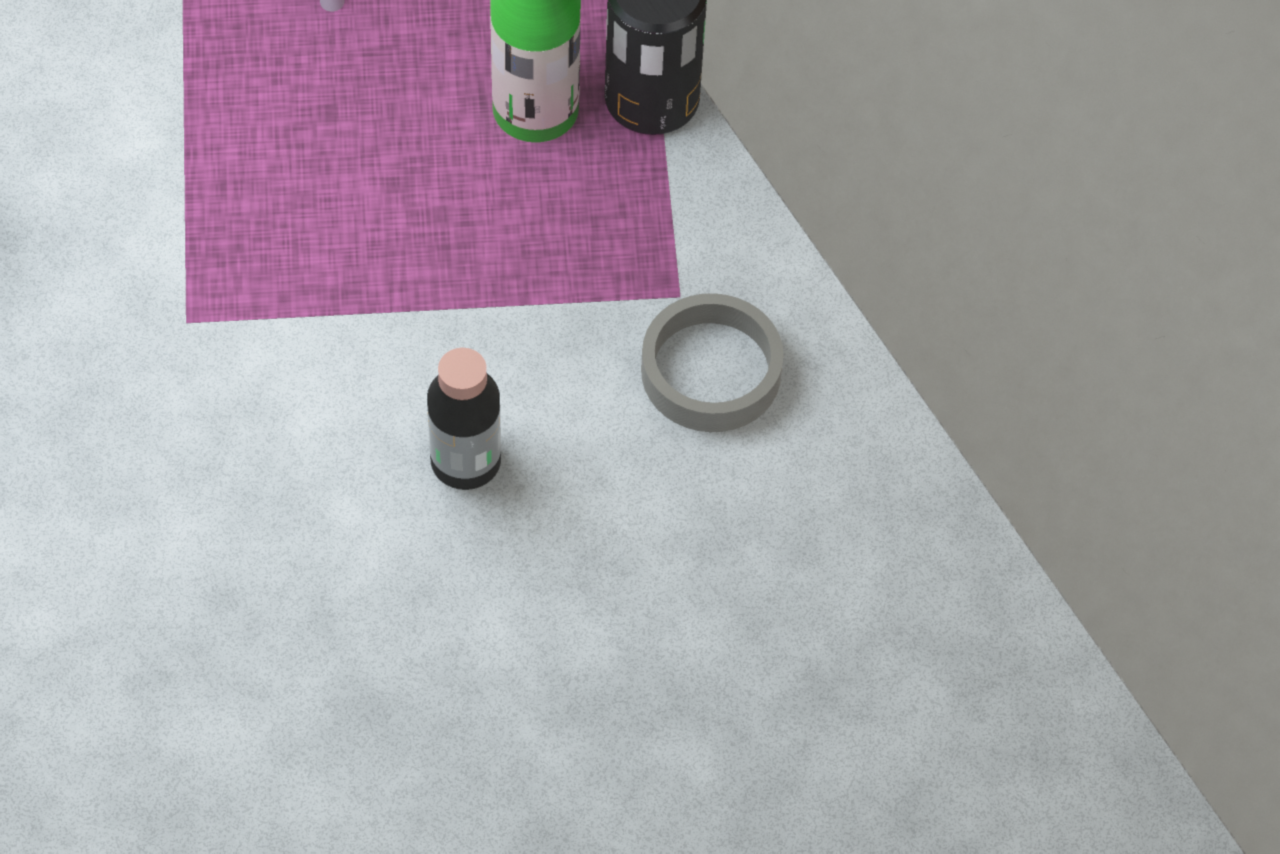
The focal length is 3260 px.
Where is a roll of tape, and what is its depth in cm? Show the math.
Position in the image: (714, 314)
Edges: (642, 355), (781, 370)
Size in the image = sqrt((781 - 642)^2 + (370 - 355)^2) = 140 px
Physical size ≈ 9.1 cm
Depth = focal length * physical size / size in the image = 3260 * 9.1 / 140 = 211.9 cm
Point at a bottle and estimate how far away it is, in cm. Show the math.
Position in the image: (464, 421)
Edges: (428, 419), (500, 419)
Size in the image = 500 - 428 = 72 px
Physical size ≈ 4.5 cm
Depth = focal length * physical size / size in the image = 3260 * 4.5 / 72 = 203.8 cm
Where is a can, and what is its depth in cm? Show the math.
Position in the image: (654, 63)
Edges: (605, 65), (701, 68)
Size in the image = sqrt((701 - 605)^2 + (68 - 65)^2) = 96 px
Physical size ≈ 6.5 cm
Depth = focal length * physical size / size in the image = 3260 * 6.5 / 96 = 220.7 cm
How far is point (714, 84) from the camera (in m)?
3.049
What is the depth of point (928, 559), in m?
2.078
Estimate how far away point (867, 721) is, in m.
2.019
